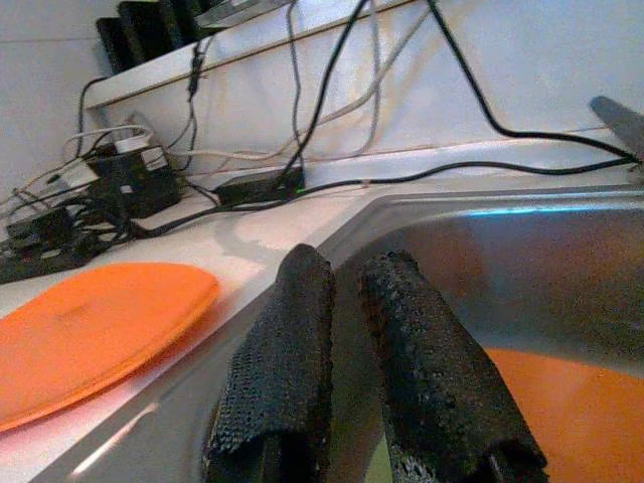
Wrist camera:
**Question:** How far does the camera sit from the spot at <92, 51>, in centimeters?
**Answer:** 81.0 centimeters

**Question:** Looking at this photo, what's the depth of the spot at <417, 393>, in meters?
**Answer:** 0.063 meters

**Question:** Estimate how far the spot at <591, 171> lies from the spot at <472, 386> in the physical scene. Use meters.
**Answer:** 0.402 meters

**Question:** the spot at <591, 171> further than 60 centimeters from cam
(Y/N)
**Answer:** N

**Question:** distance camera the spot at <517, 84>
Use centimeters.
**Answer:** 40.7 centimeters

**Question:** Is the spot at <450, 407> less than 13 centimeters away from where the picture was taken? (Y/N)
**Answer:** Y

